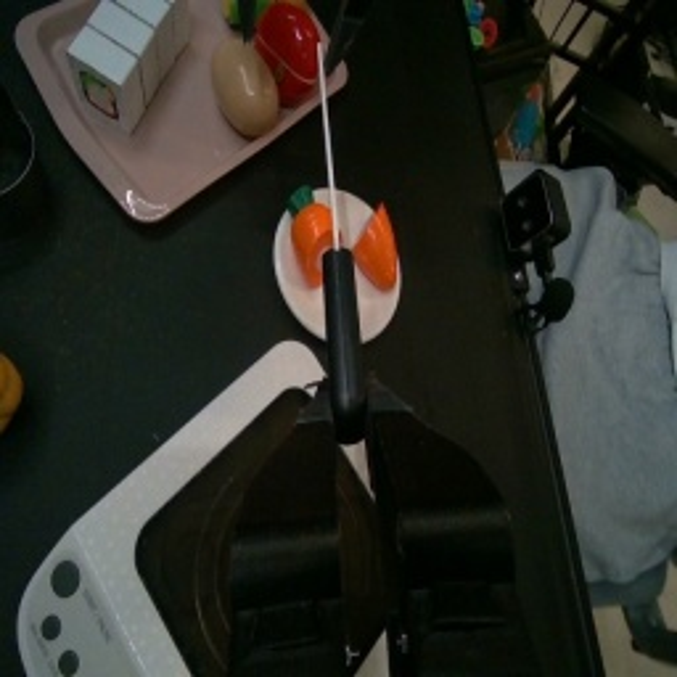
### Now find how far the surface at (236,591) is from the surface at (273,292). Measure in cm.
23.0 centimetres

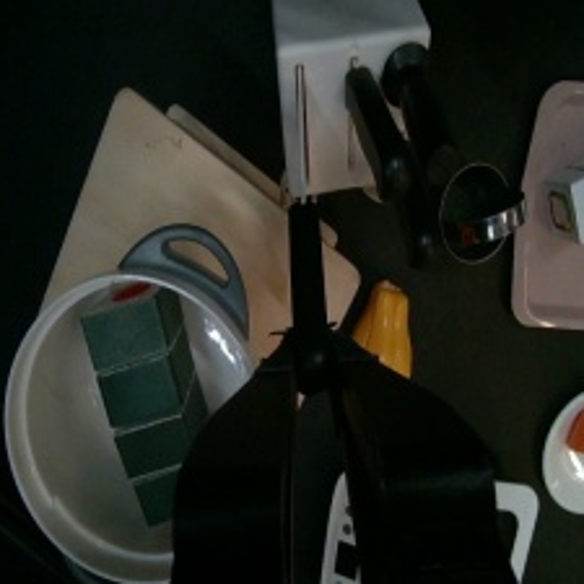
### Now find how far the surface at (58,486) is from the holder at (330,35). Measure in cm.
19.8 centimetres

